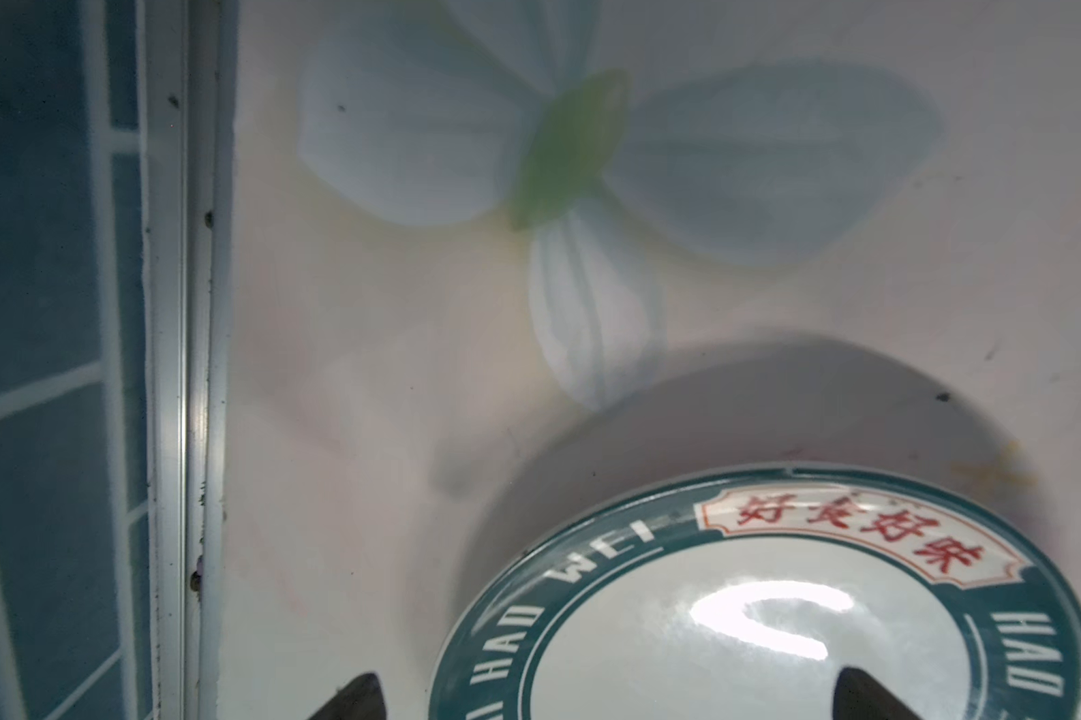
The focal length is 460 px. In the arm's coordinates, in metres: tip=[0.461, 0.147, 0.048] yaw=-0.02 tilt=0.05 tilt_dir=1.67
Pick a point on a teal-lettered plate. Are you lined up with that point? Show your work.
Teal-lettered plate: pixel (639, 665)
Going straight down, the gripper lands at: (602, 588)
Offset right in the image ≈ 0.011 m
Offset up in the image ≈ -0.031 m
Image right, in the arm's axes = (cos(yaw), sin(yaw)) = (cos(-0.02), sin(-0.02)) = (1.000, -0.020)
Image up, in the arm's axes = (-sin(yaw), cos(yaw)) = (0.020, 1.000)
Move = offset right · image right + offset up · image up = 0.011 · (1.000, -0.020) + (-0.031) · (0.020, 1.000) = (0.010, -0.031) m
Goal = tip + move = (0.461, 0.147) + (0.010, -0.031) = (0.471, 0.116) m
Length of the move = √(0.010² + (-0.031)²) = 0.033 m
Lined up (within 0.02 m)? 0.033 ≥ 0.02, so no
